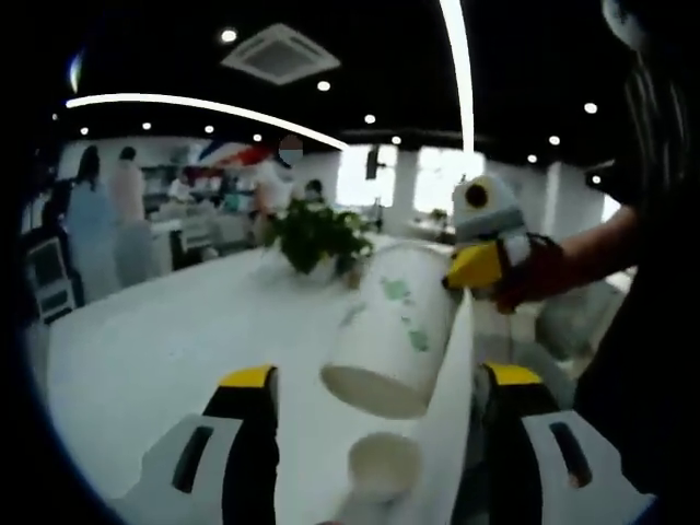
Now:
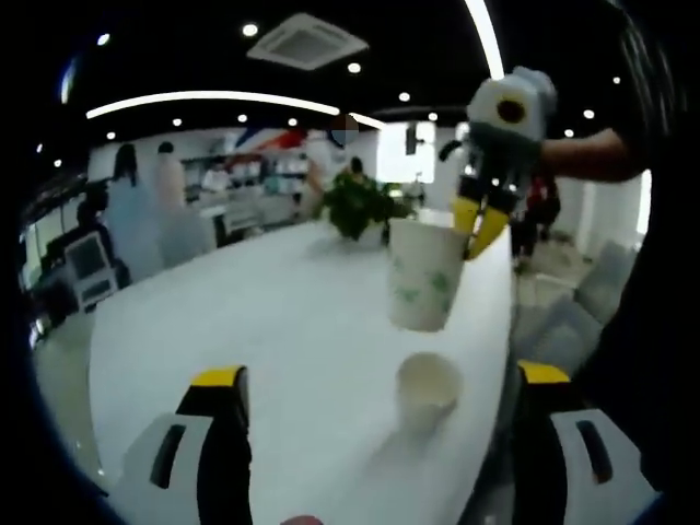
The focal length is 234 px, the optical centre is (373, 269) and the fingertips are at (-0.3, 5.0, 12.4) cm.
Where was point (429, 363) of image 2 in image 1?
[385, 444]
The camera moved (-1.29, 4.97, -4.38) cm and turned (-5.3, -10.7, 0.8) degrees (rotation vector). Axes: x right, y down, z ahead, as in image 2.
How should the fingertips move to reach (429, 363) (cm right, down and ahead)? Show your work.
In image 1: (385, 444)
Lens distortion: too large to triangulate
Depth by eye ≈ 24.1 cm
Right of the camera ≈ 6.2 cm
Down from the camera ≈ 10.6 cm
Offset = (right, down, depth) - fingertips = (6.2, 10.6, 24.1) - (-0.3, 5.0, 12.4) = (6.5, 5.6, 11.7) cm
Between the fingers? no
